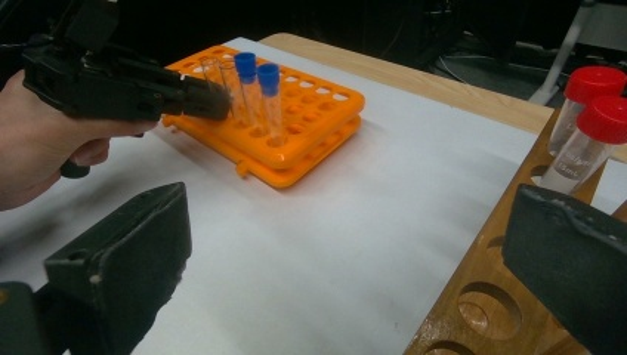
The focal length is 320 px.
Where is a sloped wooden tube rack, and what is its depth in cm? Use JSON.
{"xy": [488, 318], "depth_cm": 12.8}
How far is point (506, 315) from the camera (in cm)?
12.7
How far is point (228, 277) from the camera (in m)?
0.237
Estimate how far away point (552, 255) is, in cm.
7.1
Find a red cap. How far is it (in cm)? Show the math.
Location: (602, 120)
Opposite edges: (601, 96), (601, 141)
Apparent span = 141 − 96 = 45 px
Real span ≈ 2.0 cm
Distance = focal length × real span / apparent span = 320 × 2.0 / 45 = 14.2 cm
